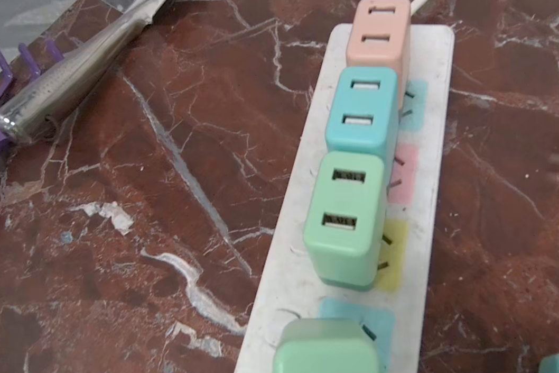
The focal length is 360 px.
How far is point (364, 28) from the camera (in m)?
0.17
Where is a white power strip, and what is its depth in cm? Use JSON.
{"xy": [294, 295], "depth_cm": 16.9}
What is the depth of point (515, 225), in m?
0.19
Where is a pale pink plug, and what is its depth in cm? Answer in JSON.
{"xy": [379, 39], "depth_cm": 16.3}
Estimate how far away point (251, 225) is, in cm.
22.4
